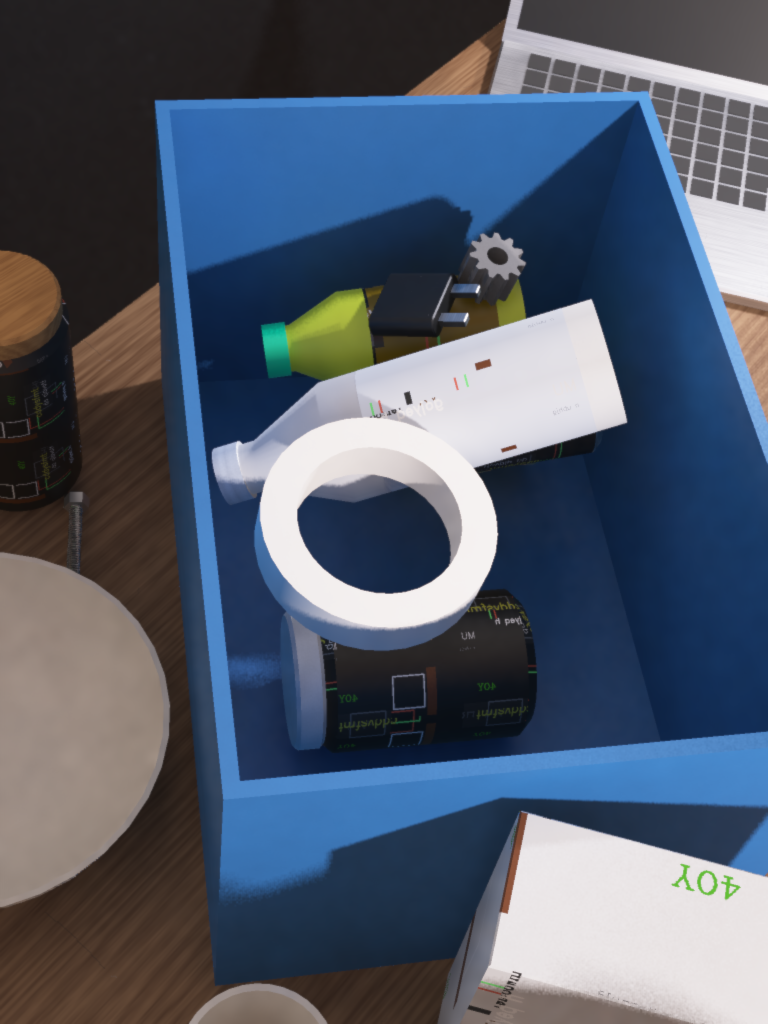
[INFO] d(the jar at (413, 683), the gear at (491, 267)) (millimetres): 225
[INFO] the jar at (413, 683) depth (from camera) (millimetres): 765
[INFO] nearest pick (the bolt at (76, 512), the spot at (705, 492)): spot at (705, 492)
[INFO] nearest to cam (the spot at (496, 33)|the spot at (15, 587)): spot at (15, 587)
